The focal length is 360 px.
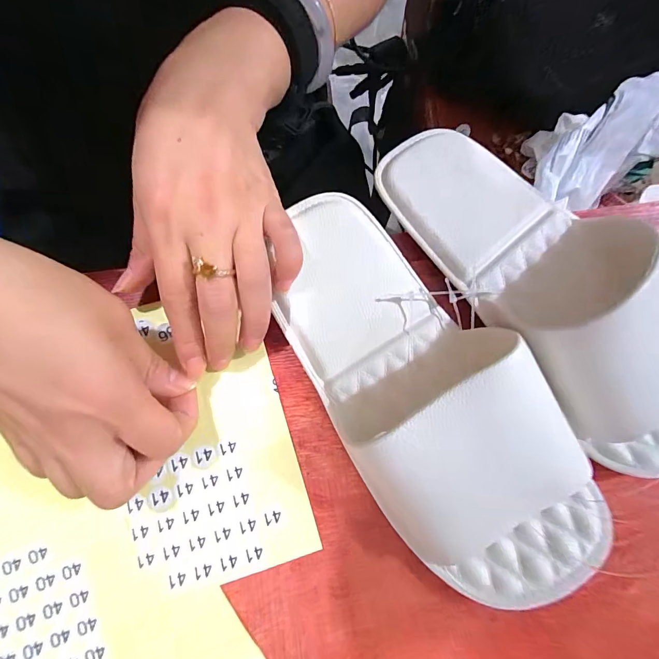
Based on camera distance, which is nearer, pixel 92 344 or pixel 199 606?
pixel 92 344

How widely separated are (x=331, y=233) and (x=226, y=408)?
11.6 cm

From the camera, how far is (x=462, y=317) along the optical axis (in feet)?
0.636

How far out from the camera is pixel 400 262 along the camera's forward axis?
207 millimetres

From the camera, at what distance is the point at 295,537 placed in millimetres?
190

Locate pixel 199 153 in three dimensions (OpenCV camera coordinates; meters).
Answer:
(-0.060, -0.081, 0.164)

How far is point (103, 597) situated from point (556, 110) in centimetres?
51.7

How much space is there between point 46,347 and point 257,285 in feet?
0.283

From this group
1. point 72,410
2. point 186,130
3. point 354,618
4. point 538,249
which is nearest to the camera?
point 72,410

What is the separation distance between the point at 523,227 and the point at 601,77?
0.280 m

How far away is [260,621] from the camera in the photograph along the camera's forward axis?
18.5 centimetres

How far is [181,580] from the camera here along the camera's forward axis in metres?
0.186

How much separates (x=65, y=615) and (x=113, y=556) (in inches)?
1.37

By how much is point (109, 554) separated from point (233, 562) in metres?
0.065

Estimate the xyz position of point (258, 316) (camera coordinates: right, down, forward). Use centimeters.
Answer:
(-3.6, -0.6, 18.0)

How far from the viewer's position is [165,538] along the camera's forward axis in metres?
0.190

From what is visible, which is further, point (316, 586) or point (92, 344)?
point (316, 586)

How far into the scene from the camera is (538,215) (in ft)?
0.690

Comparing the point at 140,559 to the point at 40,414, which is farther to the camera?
the point at 140,559

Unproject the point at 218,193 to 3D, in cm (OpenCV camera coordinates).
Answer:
(-5.1, -6.3, 16.5)

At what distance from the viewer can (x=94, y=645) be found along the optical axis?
0.595ft

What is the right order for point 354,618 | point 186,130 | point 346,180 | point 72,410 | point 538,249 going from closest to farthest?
point 72,410, point 186,130, point 354,618, point 538,249, point 346,180

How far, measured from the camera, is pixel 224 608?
0.186m
